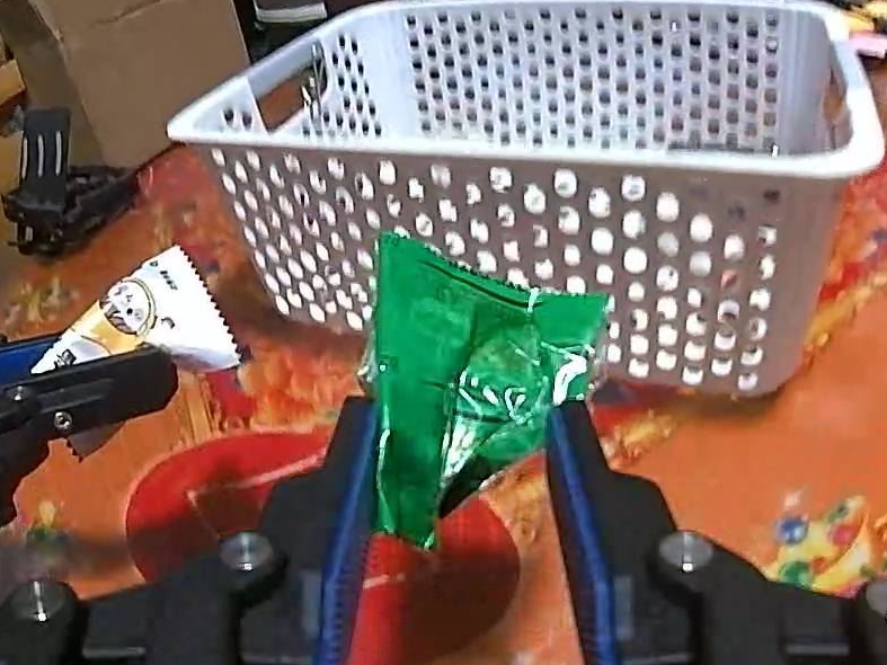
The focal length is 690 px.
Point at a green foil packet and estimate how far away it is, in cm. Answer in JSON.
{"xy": [472, 356], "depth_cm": 13.8}
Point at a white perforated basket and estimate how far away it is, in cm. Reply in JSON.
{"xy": [673, 173], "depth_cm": 21.6}
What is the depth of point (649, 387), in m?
0.301
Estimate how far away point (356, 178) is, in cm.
27.1
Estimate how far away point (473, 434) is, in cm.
13.6
